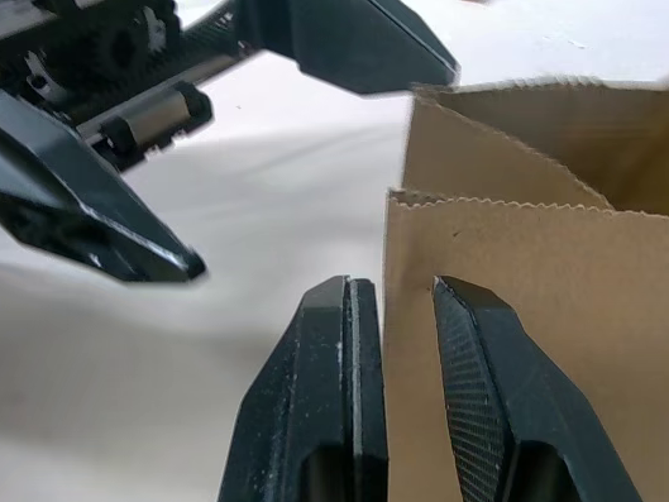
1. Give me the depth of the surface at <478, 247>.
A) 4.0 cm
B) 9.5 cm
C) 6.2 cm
B
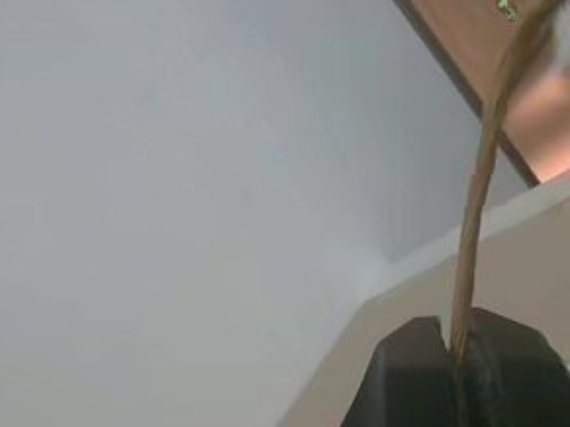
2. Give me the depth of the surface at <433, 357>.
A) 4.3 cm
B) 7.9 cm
B
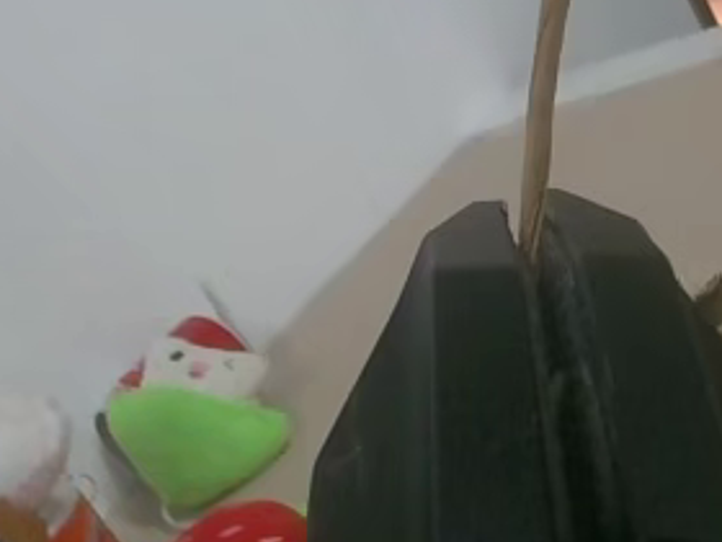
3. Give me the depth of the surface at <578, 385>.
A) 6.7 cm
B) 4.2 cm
A
